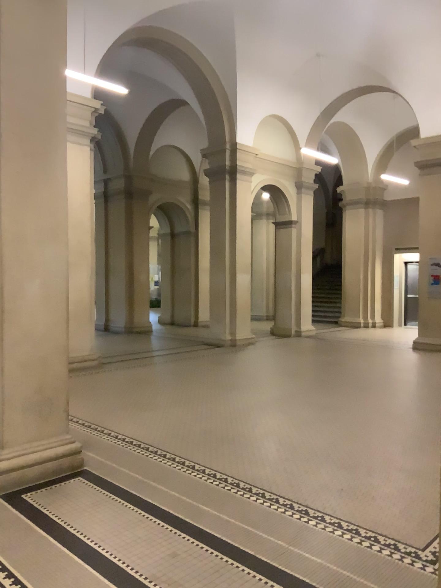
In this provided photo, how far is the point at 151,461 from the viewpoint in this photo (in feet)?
13.7

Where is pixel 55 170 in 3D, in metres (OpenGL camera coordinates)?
(-1.32, 0.94, -3.94)

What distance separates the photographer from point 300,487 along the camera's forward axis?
12.1ft

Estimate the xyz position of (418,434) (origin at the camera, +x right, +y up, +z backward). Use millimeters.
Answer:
(1942, -1434, -4805)

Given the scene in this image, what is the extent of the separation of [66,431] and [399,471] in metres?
2.78

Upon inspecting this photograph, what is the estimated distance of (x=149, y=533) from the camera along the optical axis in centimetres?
301

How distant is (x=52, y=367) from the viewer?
396cm

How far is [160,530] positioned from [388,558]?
1.34m

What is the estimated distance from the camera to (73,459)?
400 centimetres

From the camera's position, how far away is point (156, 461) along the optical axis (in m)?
4.16

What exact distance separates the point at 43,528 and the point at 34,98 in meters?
3.09

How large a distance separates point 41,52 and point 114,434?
3403 millimetres

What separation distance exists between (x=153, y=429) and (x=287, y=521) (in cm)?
205

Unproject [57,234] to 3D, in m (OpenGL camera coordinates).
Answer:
(-1.30, 0.43, -3.95)

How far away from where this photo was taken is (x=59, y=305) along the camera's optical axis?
157 inches

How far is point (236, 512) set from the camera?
10.7 ft

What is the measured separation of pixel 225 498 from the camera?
347cm
